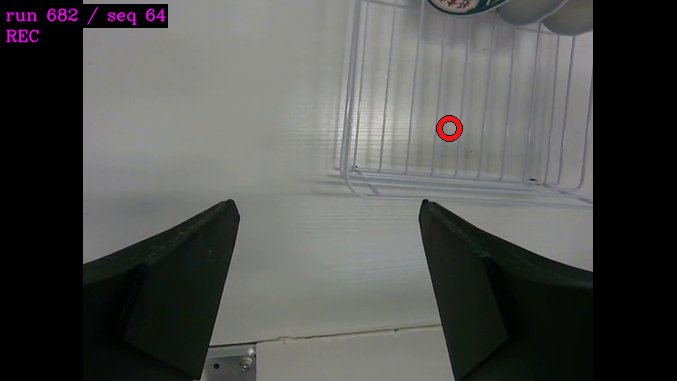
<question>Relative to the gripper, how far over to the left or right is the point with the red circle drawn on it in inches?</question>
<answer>right by 5.3 inches</answer>
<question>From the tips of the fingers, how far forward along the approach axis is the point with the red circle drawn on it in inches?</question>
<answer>8.8 inches</answer>
